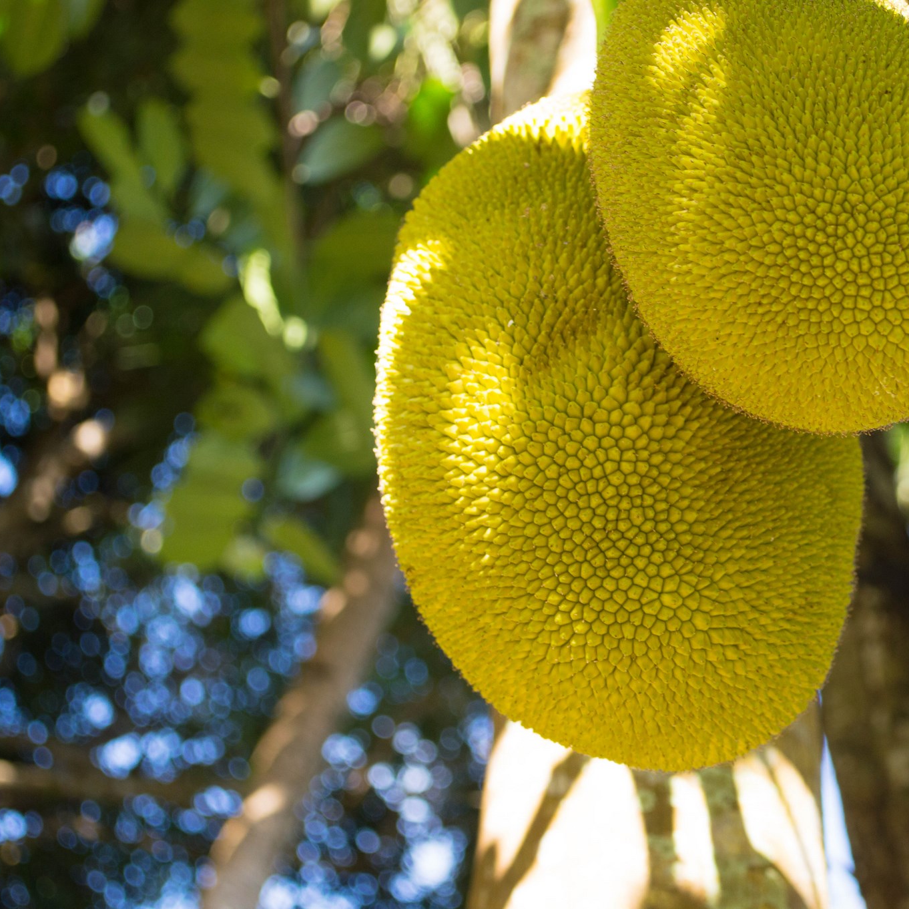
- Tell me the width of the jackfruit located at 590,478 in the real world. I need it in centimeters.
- 26.1 centimeters wide.
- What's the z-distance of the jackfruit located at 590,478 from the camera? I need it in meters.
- The depth is 0.846 meters.
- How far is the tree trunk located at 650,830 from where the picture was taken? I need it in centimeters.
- 92.2 centimeters or so.
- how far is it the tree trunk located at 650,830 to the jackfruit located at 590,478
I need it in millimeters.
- About 228 millimeters apart.
